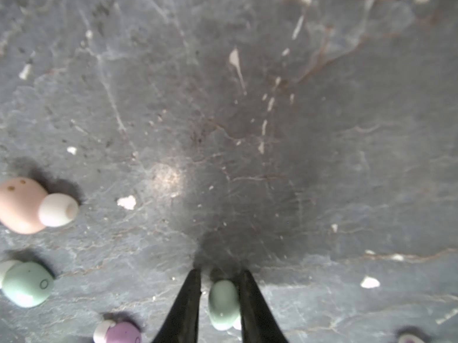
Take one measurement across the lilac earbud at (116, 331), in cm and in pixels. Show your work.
Physical size ≈ 2.6 cm
Opposite edges: (94, 331), (139, 331)
Size in pixels = 139 − 94 = 45 px
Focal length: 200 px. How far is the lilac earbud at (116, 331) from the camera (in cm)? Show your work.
Distance from the camera = focal length × physical size ÷ size in pixels = 200 × 2.6 ÷ 45 = 11.6 cm
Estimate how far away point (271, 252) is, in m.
0.087
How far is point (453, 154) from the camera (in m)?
0.063
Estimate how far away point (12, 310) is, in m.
0.128
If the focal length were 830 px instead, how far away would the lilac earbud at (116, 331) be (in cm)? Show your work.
Distance from the camera = focal length × physical size ÷ size in pixels = 830 × 2.6 ÷ 45 = 48.0 cm
